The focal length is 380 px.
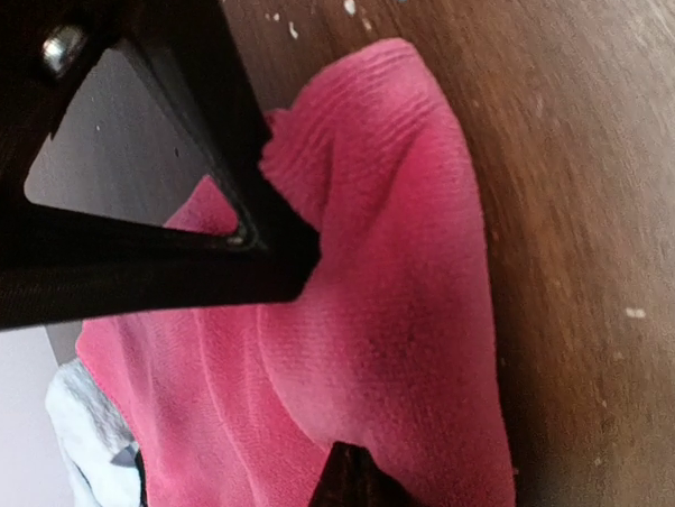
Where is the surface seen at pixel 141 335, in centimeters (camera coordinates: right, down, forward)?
(-8.5, 3.5, 14.6)

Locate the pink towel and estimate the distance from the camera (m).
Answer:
(400, 317), 0.070 m

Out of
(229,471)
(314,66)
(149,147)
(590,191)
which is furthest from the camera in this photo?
(149,147)

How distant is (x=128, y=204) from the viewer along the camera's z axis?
6.38 inches

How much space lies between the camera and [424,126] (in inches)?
2.74

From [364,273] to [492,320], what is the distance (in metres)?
0.030

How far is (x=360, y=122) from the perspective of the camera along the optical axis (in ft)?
0.235

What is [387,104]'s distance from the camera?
7.0 cm

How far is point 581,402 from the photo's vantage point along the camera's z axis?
66 millimetres

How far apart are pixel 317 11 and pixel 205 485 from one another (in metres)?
0.169

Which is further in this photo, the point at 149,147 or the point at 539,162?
the point at 149,147

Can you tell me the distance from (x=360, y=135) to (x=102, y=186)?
17.3cm

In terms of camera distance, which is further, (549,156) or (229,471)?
(229,471)

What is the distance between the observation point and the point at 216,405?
11.2cm

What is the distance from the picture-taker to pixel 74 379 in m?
0.230

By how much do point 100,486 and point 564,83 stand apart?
0.484 m

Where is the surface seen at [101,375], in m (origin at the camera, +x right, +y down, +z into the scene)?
(-0.122, 0.062, 0.162)

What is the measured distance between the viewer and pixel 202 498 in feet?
0.421
